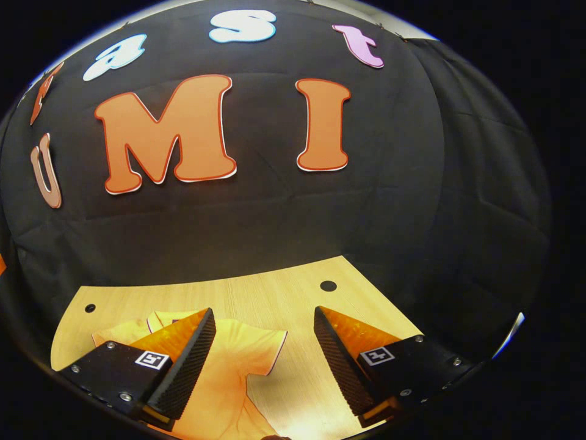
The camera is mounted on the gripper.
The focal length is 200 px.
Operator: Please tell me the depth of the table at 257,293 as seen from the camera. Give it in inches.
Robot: Approximately 22.1 in.
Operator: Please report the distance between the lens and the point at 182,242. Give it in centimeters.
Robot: Approximately 50.4 cm.
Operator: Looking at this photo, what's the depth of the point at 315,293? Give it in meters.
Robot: Approximately 0.569 m.
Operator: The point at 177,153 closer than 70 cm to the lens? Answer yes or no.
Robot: Yes.
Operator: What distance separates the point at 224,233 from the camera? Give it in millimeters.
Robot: Approximately 541 mm.
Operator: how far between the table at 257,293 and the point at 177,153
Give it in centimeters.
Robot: Approximately 50.6 cm.
